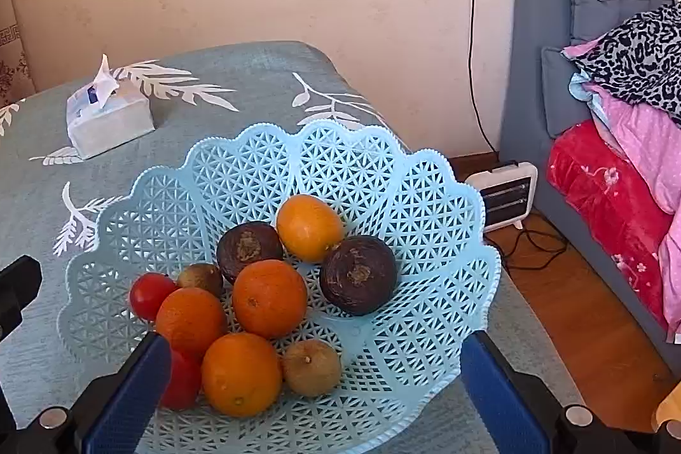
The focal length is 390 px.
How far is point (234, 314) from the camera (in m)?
0.19
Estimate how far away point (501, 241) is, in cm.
123.9
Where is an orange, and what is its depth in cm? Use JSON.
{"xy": [240, 363], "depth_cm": 15.4}
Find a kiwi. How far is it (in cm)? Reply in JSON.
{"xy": [311, 365], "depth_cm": 15.9}
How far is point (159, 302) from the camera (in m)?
0.19
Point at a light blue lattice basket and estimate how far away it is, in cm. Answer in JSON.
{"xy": [399, 354], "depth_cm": 16.8}
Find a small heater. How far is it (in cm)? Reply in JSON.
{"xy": [505, 188], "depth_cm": 117.8}
